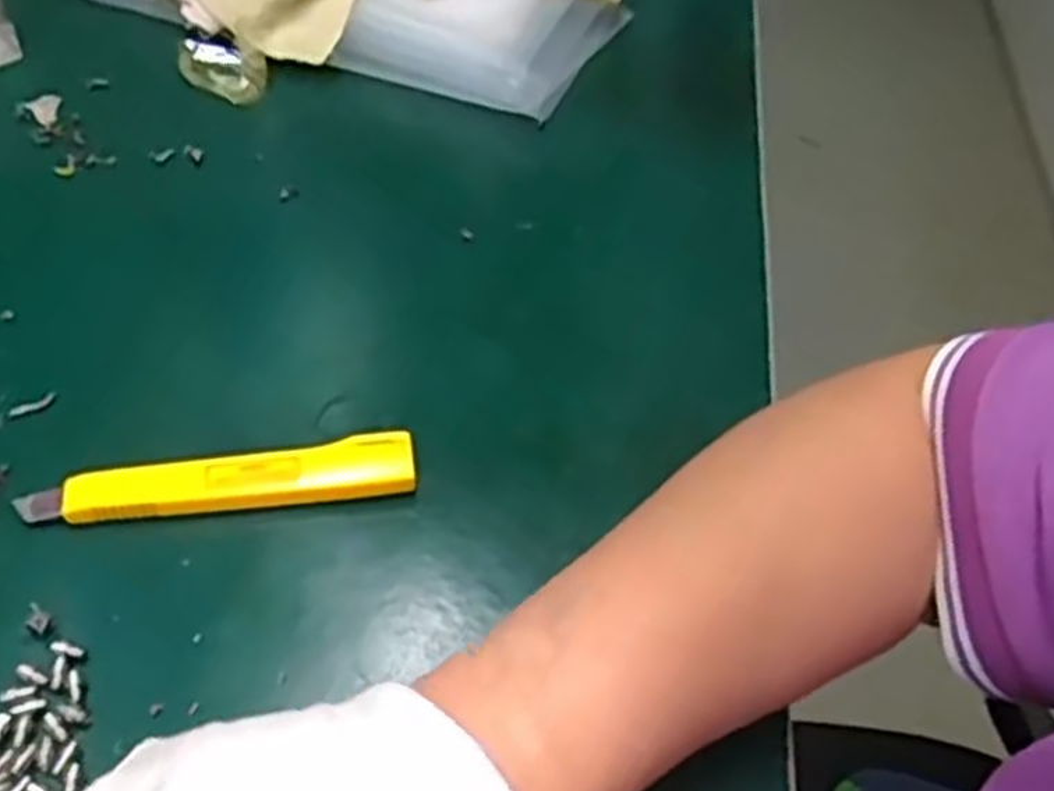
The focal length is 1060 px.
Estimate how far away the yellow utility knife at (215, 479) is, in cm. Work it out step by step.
Edges: (12, 506), (416, 461)
Physical size across the line of sight ≈ 13.6 cm
Size in the image = √((416 - 12)² + (506 - 461)²) = 406 px
Distance from the camera = focal length · physical size / size in the image = 1060 · 13.6 / 406 = 35.5 cm
